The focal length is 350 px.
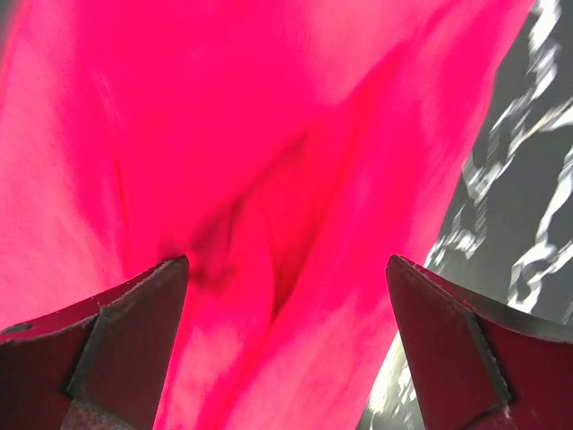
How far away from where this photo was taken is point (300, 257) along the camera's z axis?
0.531 feet

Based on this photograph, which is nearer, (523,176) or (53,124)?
(53,124)

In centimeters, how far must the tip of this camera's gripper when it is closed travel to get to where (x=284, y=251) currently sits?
1.3

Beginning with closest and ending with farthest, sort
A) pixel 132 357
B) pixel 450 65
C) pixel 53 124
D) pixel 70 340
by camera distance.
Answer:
pixel 70 340
pixel 132 357
pixel 53 124
pixel 450 65

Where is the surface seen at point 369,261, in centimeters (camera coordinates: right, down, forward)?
(3.8, 2.0, 16.9)

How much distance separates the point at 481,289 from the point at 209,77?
0.565 feet

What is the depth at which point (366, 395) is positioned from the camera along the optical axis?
19.0 centimetres

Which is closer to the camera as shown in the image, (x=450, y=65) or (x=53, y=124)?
(x=53, y=124)

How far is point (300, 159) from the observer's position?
0.507ft

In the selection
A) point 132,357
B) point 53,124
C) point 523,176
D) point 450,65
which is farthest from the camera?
point 523,176

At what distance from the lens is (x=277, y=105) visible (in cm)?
14.6

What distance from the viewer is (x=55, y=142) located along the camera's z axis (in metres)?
0.139

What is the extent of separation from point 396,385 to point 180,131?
0.562 ft

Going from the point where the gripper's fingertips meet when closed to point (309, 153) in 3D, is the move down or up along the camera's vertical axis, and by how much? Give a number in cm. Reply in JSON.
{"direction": "up", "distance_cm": 4.8}

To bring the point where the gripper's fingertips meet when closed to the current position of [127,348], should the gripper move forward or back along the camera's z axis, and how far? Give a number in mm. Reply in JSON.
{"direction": "back", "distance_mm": 54}

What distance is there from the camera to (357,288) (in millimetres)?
171

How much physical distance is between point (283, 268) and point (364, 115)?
0.254 feet

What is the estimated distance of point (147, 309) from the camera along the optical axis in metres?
0.108

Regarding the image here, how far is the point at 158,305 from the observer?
0.117 meters

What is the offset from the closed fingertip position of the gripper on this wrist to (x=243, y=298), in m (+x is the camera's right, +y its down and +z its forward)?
(-0.020, 0.018, 0.013)

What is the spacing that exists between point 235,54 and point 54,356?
122mm

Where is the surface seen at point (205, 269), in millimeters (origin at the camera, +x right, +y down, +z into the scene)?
(-38, 23, 158)

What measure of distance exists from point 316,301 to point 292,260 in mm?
23

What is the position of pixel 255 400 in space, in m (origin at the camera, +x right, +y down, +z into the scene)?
(-0.017, 0.090, 0.172)

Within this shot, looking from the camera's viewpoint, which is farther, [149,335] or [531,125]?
[531,125]

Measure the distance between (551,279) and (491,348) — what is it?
15.4 centimetres

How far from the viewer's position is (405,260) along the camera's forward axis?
0.137 meters
